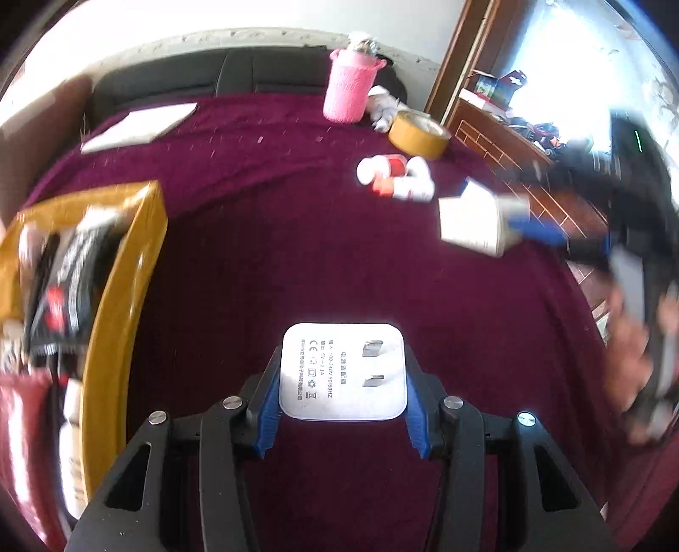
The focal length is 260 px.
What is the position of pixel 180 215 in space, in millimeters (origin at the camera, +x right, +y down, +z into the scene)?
(-143, -64, 195)

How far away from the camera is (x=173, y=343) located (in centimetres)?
13.4

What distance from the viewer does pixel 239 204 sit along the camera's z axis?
21.7 centimetres

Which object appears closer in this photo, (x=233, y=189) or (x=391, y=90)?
(x=233, y=189)

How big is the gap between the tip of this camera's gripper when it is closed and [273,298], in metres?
0.065

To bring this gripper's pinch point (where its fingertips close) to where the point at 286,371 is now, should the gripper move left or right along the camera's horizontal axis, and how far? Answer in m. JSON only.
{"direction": "left", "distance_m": 0.020}

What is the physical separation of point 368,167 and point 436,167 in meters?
0.172

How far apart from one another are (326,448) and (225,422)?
0.078 metres

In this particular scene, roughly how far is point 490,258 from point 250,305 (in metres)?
0.250

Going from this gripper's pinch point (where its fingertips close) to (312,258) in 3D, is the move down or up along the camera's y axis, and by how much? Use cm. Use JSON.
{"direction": "up", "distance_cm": 5.7}

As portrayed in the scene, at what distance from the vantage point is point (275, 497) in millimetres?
98

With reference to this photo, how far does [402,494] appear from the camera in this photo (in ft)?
0.359

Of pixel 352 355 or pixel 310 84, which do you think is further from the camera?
pixel 310 84

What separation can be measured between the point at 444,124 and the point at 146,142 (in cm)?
144.8

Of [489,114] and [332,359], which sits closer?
[332,359]

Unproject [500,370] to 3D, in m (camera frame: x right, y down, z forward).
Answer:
(0.128, 0.067, 0.172)

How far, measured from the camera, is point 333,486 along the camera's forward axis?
0.108 m

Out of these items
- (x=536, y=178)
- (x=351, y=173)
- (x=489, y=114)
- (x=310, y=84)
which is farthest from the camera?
(x=310, y=84)

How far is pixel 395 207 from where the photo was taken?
0.881 feet

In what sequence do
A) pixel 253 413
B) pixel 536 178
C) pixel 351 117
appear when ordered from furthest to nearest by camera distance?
pixel 351 117, pixel 536 178, pixel 253 413

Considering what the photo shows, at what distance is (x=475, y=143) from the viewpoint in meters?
0.976

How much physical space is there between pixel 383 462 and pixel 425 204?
0.270 metres

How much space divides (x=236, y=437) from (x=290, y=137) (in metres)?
0.370

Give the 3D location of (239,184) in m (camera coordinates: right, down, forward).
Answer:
(-0.103, -0.105, 0.236)

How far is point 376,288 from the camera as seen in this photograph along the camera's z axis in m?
0.194

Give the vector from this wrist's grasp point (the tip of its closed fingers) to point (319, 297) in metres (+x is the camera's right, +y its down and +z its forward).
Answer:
(-0.014, -0.028, 0.049)

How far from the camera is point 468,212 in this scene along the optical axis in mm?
235
